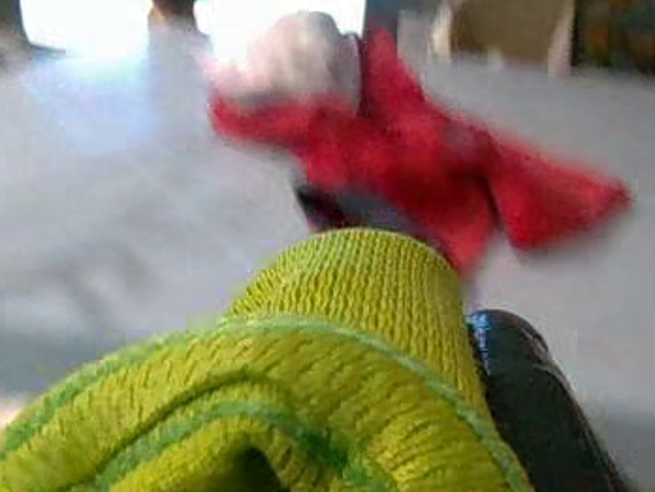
Query: How far away from the viewer does the surface at (x=104, y=174) sit, in m? Round it.
Result: 0.48m.
Query: Need depth of the surface at (x=311, y=170) from the camera. Measure in m. Round it.
Result: 0.51m.
Query: the depth at the surface at (x=441, y=221), in m? Round it.
Result: 0.43m.
Query: Estimate the camera's range to the green knit seen at (x=313, y=396). Measure in m. Round it.
Result: 0.05m.
Query: Of the surface at (x=614, y=321) and the surface at (x=260, y=85), which one is farther from the camera?
Result: The surface at (x=260, y=85).
Query: For this image, determine the depth of the surface at (x=623, y=232). Measure in m. Round it.
Result: 0.46m.
Query: Is the surface at (x=232, y=72) at less than 1m from the camera?
Result: Yes.
